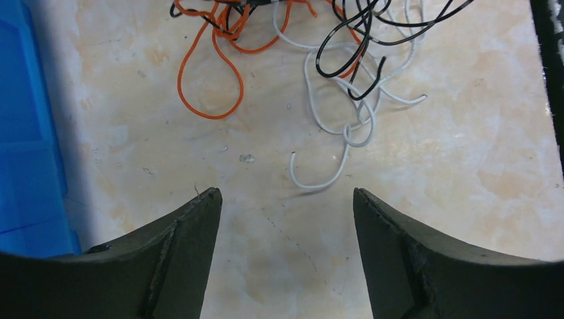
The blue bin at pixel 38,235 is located 5 in from the end effector's fingertips.
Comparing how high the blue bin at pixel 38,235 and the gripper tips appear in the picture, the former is lower.
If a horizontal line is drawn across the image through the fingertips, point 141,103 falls above it.
